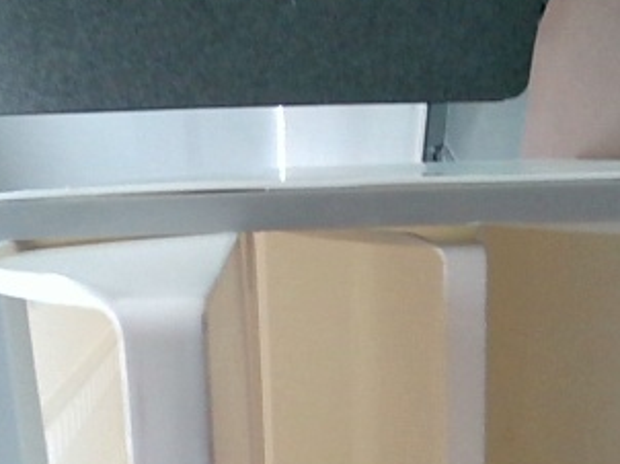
> How far is point (134, 263) from where the picture was taken (centimetres)? Digits only.
15.4
> Point (594, 269): how much farther than point (46, 313) (centimetres)? Digits only.
5.3
> Pick the nearer of point (19, 462) and point (610, 378).
point (19, 462)
